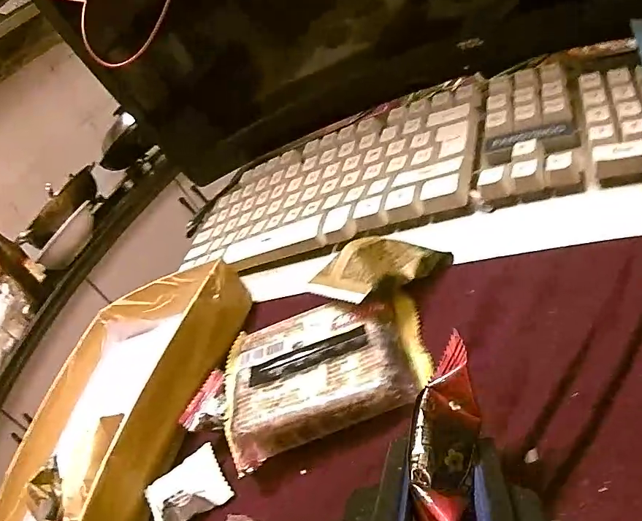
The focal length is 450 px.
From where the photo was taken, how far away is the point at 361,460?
16.1cm

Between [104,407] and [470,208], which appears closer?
[470,208]

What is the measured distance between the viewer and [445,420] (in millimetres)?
101

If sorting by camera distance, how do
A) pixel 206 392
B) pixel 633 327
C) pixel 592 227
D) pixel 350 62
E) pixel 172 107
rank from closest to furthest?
pixel 633 327 → pixel 592 227 → pixel 206 392 → pixel 350 62 → pixel 172 107

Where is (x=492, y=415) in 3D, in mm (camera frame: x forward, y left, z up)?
(142, -59, -54)

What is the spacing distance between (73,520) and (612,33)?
481 millimetres

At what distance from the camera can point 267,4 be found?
1.074 ft

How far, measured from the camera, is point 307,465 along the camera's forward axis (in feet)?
0.576

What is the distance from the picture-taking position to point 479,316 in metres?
0.183

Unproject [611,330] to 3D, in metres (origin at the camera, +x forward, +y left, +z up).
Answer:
(0.137, -0.104, -0.023)

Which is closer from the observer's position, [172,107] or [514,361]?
[514,361]

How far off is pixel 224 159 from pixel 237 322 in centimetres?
23.8

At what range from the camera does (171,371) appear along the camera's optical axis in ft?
0.812

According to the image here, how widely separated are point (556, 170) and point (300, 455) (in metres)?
0.181

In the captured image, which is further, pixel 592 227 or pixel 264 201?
pixel 264 201

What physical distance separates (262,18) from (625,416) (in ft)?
1.221

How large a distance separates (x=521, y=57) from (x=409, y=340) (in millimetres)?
230

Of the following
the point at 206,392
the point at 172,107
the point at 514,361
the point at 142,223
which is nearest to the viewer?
the point at 514,361

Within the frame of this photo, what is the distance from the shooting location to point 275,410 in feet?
0.576

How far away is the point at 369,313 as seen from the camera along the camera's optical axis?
0.657 ft

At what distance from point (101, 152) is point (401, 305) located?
5.418 ft

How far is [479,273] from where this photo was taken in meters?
0.204

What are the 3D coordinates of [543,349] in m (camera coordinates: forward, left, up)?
(0.150, -0.082, -0.032)
